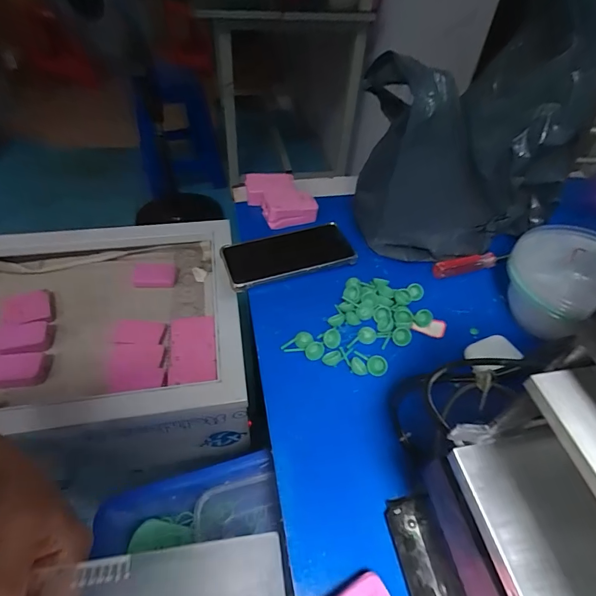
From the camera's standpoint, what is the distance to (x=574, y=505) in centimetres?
16.9

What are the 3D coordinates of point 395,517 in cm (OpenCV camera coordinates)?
(7.3, 16.5, 29.1)

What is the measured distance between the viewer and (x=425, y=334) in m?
0.429

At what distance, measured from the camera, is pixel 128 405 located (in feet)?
1.671

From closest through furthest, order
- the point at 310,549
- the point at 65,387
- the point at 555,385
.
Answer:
the point at 555,385 < the point at 310,549 < the point at 65,387

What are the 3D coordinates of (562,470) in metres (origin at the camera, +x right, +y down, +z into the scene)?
(0.123, 0.080, 0.179)

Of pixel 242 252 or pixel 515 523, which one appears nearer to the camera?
pixel 515 523

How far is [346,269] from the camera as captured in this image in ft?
1.614

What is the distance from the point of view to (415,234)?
1.503 feet

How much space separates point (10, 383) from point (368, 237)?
1.803 feet

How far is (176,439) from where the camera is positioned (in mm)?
568

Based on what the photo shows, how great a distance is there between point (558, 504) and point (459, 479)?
0.135 feet

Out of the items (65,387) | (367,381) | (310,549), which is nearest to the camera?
(310,549)

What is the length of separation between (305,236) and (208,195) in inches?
63.53

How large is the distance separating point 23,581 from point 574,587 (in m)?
0.277

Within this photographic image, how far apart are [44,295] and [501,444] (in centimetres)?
74.0

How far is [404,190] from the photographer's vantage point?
0.417 metres

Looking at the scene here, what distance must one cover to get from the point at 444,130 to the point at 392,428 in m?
0.282

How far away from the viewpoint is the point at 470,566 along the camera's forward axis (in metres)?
0.202

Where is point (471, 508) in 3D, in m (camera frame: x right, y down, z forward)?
(0.077, 0.093, 0.171)

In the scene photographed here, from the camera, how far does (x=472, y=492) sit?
0.562 feet

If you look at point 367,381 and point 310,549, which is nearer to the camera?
point 310,549

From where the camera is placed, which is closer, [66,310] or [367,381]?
[367,381]
